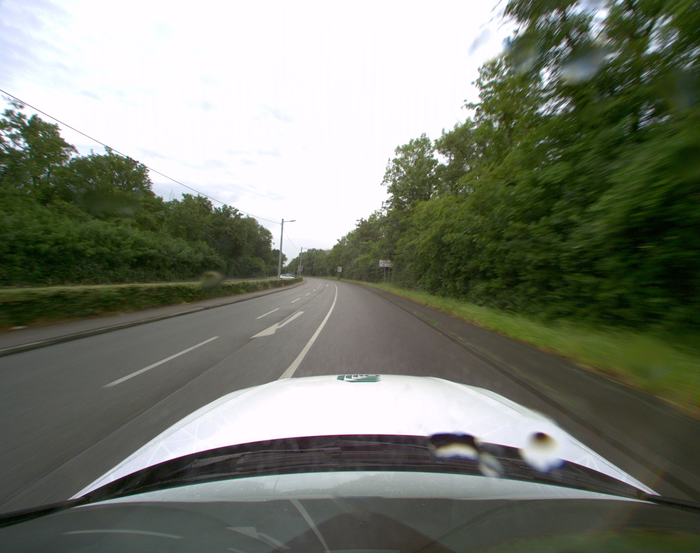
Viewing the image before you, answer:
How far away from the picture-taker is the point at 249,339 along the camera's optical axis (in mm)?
6400

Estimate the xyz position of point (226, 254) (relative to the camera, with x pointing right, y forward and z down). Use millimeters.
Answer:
(-32288, 66027, -5057)

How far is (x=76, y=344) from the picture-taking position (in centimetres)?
585

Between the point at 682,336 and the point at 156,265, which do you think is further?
the point at 156,265

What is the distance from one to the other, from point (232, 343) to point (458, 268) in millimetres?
11064

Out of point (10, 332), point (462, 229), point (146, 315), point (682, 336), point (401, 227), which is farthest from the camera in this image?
point (401, 227)

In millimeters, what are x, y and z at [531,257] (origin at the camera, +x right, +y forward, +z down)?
(5180, 7687, -512)

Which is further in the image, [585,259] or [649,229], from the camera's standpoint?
[585,259]

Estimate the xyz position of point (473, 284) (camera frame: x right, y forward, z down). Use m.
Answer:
(5.93, 13.13, 0.48)

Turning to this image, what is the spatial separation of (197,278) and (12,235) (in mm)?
28758

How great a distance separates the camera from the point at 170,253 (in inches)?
1403

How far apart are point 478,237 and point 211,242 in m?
56.5

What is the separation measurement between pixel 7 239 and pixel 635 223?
107ft

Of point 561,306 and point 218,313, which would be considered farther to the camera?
point 218,313

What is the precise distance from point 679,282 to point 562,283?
109 inches

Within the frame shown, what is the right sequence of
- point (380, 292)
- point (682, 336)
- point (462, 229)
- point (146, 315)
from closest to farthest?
1. point (682, 336)
2. point (146, 315)
3. point (462, 229)
4. point (380, 292)

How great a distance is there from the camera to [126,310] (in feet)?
31.4

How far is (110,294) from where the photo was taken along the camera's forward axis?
8.81 meters

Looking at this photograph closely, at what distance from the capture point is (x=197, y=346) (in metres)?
5.76

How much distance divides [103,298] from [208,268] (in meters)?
46.9

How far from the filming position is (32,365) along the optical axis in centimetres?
452

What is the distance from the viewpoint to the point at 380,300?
1680cm

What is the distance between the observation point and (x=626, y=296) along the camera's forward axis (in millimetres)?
5302
